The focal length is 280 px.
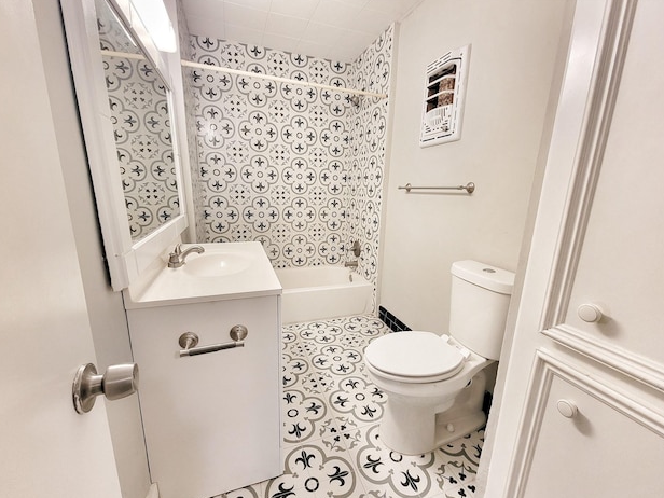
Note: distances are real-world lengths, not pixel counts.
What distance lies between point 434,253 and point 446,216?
0.80 feet

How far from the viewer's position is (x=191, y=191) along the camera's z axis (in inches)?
72.9

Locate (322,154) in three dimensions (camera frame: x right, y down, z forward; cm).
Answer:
(-9, -90, 268)

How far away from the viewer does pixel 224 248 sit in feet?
5.14

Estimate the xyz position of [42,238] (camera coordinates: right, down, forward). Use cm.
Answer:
(-31, -1, 30)

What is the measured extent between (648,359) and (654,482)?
0.20 meters

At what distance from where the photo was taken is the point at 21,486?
239mm

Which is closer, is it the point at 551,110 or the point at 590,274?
the point at 590,274

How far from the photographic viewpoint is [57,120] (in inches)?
21.4

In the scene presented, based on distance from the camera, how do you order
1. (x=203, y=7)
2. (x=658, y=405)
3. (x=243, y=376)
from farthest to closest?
(x=203, y=7) → (x=243, y=376) → (x=658, y=405)

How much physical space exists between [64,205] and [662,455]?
0.94 metres

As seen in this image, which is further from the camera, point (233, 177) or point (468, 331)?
point (233, 177)

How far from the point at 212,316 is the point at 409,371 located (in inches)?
29.8

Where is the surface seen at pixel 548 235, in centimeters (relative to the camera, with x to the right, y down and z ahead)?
(44, -3, 57)

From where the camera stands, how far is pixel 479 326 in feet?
3.99

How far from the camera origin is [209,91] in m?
2.31

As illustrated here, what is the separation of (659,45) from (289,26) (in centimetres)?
224

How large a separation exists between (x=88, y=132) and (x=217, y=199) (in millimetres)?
1917

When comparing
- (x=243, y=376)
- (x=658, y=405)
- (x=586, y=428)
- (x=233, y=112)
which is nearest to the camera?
(x=658, y=405)

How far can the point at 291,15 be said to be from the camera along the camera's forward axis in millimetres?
1922

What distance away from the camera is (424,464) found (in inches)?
47.3

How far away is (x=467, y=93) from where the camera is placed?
1.44 meters
